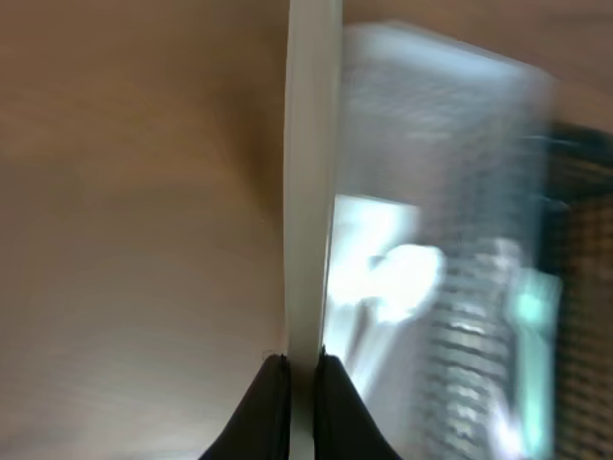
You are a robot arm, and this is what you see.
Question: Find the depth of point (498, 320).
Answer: ~0.361 m

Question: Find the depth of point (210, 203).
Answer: ~0.318 m

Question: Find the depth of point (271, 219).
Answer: ~0.329 m

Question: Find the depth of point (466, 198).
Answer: ~0.370 m

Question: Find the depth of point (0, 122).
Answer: ~0.287 m

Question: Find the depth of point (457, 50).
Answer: ~0.389 m

